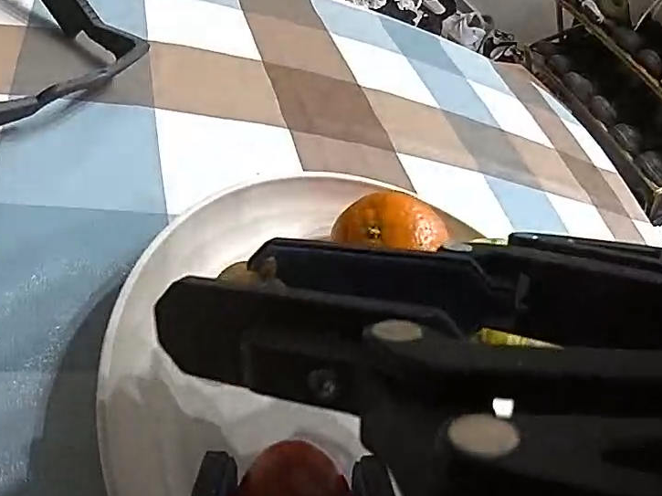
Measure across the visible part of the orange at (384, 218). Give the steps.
Physical span ≈ 3.8 cm
Endpoints: (339, 216), (446, 223)
Apparent span = √((446 - 339)² + (223 - 216)²) = 107 px
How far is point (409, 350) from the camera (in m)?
0.070
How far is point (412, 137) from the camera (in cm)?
30.8
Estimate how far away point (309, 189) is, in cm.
19.7
